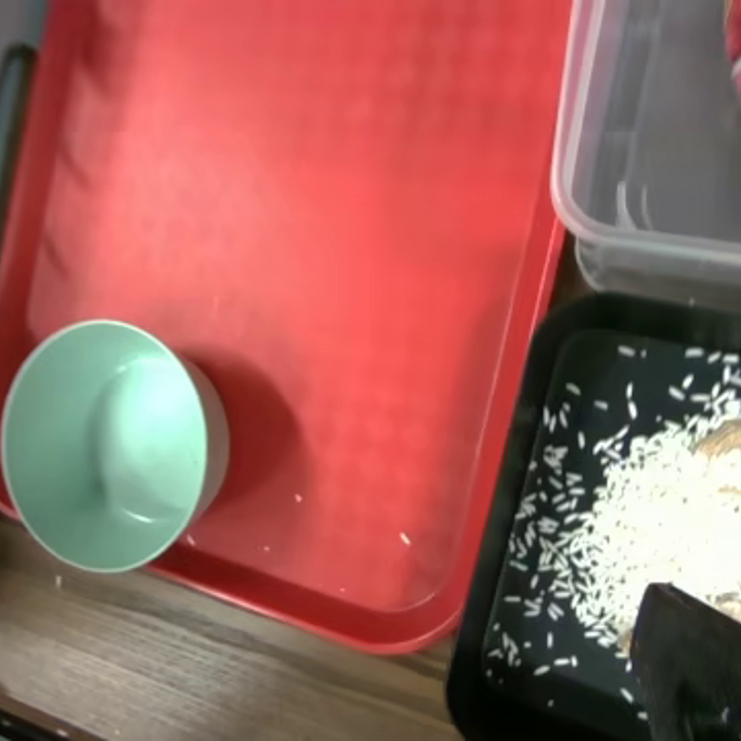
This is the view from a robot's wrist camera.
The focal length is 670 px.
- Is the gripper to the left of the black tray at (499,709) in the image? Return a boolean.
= true
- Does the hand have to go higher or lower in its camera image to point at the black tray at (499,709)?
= down
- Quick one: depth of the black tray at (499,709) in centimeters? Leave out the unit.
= 28.1
